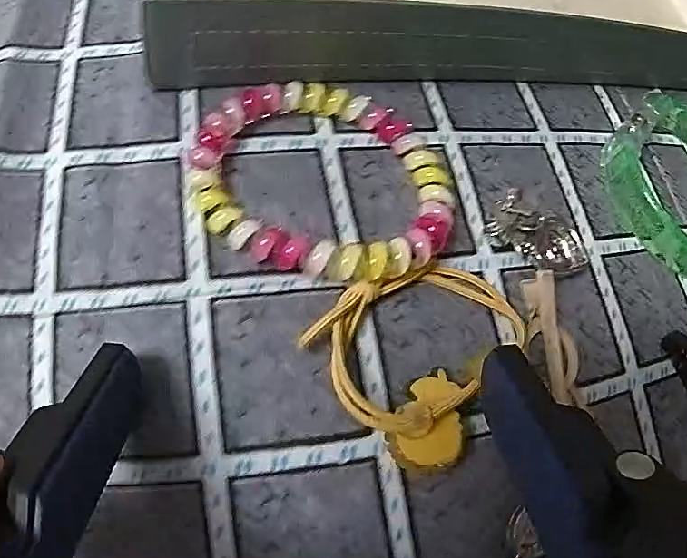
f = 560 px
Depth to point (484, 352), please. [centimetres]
14.2 centimetres.
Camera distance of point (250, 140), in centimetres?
Approximately 15.3 centimetres.
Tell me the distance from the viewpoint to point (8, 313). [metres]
It's 0.120 metres away.
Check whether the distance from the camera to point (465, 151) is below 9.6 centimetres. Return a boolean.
False
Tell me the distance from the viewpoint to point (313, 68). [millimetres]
It's 159 millimetres away.
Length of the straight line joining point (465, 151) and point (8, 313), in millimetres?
They're about 138 millimetres apart.
